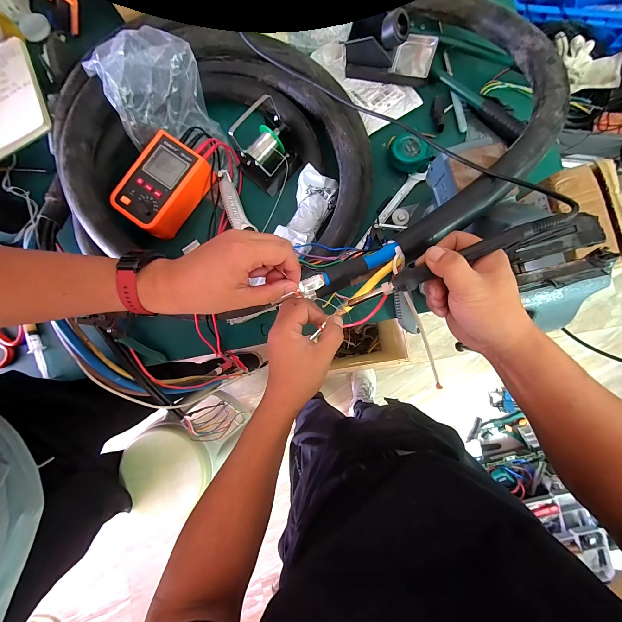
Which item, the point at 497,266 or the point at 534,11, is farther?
the point at 534,11

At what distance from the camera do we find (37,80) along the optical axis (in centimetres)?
50.2

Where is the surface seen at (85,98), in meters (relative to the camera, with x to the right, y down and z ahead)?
(-0.366, -0.346, 0.452)

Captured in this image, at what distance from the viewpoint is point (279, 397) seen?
0.284 meters

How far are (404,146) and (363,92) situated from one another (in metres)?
0.147

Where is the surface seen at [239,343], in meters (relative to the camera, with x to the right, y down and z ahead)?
(-0.131, 0.060, 0.509)

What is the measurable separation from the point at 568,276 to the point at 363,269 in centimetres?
20.9

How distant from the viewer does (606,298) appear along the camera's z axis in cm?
132.8

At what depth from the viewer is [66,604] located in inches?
54.13

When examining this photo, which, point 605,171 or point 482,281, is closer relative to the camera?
point 482,281

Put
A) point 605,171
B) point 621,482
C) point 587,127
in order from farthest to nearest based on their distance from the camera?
point 587,127
point 605,171
point 621,482

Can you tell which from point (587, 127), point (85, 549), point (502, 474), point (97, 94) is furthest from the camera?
point (502, 474)

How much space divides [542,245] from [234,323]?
17.34 inches

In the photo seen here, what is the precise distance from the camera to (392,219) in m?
0.484

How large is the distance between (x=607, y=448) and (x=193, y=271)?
388mm

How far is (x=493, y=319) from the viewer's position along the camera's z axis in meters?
0.240

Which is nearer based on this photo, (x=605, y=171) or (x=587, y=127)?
(x=605, y=171)

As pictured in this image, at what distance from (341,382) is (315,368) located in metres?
1.083

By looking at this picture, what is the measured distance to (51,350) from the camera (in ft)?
1.724

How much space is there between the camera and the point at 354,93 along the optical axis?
0.523 meters

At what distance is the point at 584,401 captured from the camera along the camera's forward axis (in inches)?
9.20

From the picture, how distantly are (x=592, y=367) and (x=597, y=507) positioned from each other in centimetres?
154.8

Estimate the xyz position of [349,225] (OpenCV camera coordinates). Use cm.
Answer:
(5.9, -13.2, 42.7)
